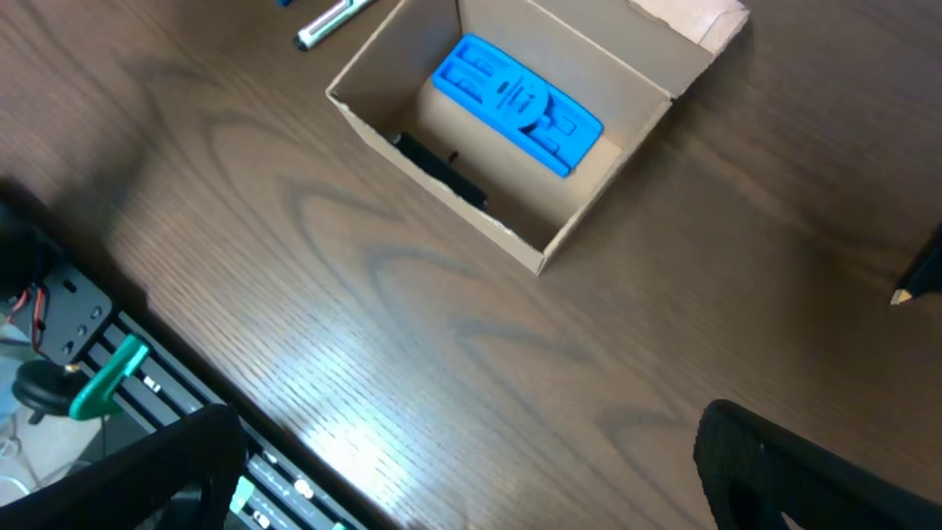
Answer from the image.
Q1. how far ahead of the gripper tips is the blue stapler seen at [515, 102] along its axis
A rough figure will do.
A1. 335 mm

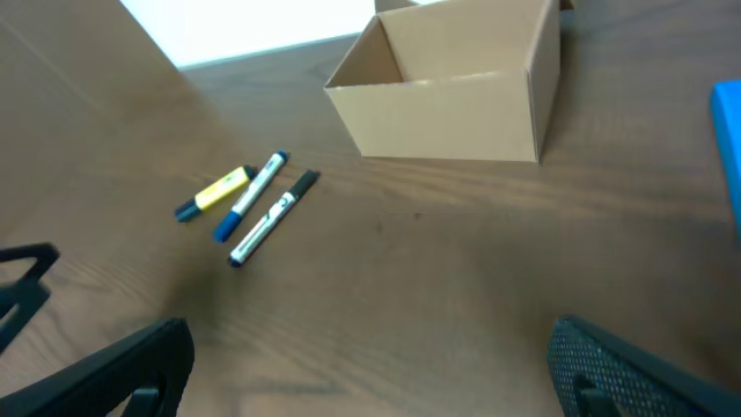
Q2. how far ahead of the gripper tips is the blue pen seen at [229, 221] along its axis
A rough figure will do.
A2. 321 mm

